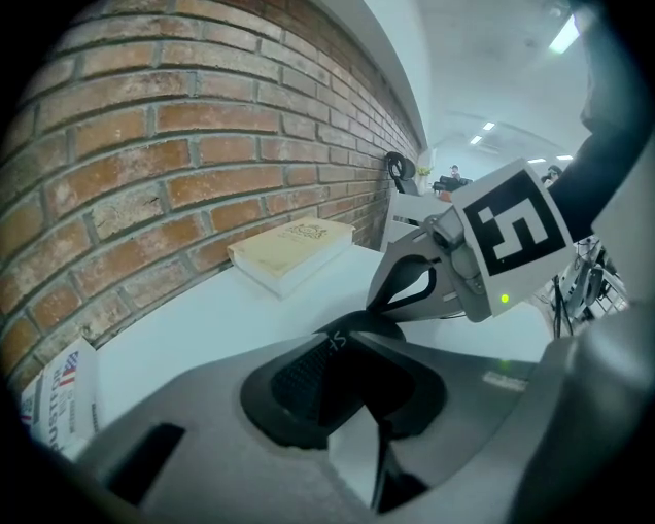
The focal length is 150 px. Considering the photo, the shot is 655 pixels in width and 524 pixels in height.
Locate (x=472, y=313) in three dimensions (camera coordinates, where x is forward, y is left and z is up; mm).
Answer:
(96, -118, -43)

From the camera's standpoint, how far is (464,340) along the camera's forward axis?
15.1 centimetres

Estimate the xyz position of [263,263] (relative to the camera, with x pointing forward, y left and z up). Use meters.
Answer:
(0.218, 0.094, -0.002)

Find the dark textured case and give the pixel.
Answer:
(309,384)

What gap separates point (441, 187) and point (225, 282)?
3.024 metres

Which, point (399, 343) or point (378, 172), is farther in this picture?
point (378, 172)

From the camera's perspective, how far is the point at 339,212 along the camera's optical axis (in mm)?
567

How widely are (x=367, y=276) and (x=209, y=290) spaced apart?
273 millimetres

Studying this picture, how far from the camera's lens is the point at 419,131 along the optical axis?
1.123m

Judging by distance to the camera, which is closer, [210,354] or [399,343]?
[399,343]

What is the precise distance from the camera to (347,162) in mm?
505

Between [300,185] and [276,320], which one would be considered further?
[300,185]

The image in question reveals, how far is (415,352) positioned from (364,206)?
2.465 feet

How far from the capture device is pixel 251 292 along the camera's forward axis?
229 millimetres

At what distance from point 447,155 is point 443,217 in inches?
179.62

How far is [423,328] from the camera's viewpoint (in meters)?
0.175

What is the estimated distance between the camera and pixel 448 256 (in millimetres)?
115

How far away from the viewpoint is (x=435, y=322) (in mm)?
180
